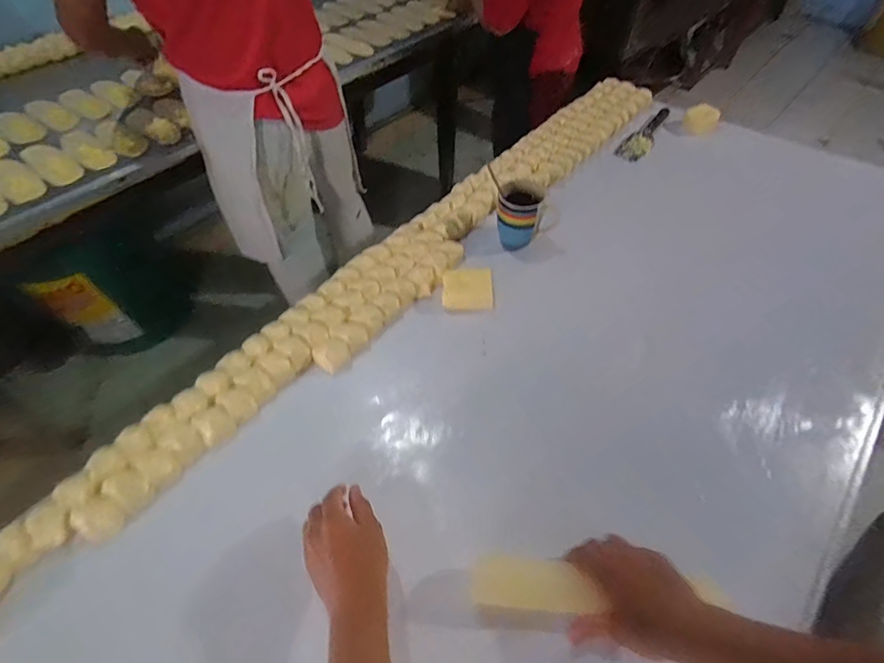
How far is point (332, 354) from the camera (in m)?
0.67
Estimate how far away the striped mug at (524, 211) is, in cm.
80.5
